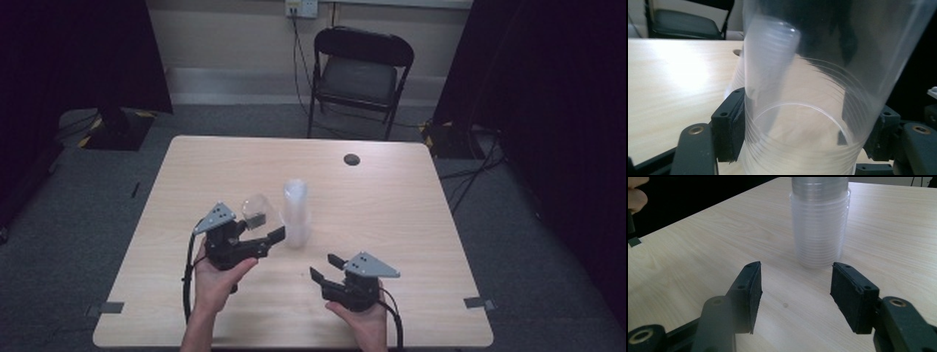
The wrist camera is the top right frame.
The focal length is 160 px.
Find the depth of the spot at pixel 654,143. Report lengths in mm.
202mm
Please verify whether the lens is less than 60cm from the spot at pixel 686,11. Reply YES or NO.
NO
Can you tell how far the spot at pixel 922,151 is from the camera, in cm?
5.2cm
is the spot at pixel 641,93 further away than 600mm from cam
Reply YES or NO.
NO
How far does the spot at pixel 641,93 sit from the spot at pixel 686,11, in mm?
1290mm
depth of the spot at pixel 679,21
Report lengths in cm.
102.9cm
